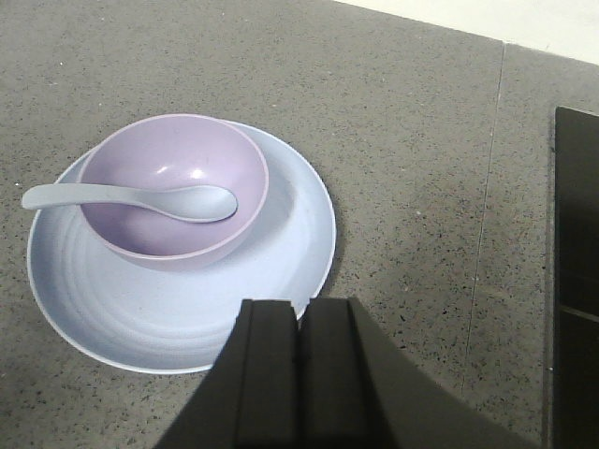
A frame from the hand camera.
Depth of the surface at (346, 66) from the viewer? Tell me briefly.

Maybe 514 mm.

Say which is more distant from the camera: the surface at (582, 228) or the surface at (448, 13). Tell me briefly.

That would be the surface at (448, 13).

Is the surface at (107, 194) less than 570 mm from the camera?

yes

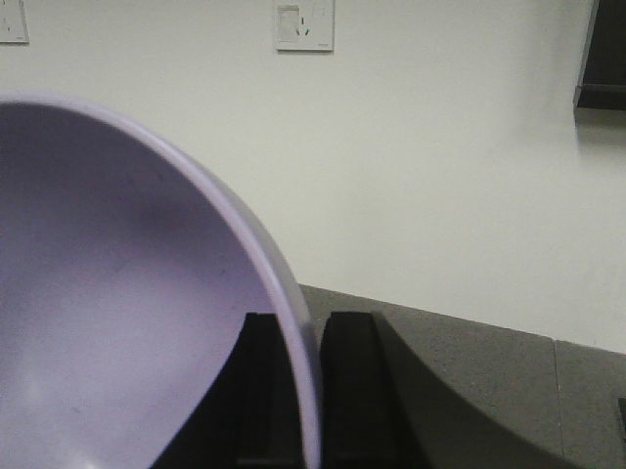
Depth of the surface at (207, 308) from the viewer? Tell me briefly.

Maybe 152 mm.

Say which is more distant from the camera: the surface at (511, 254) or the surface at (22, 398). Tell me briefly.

That would be the surface at (511, 254).

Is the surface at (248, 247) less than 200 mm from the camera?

yes

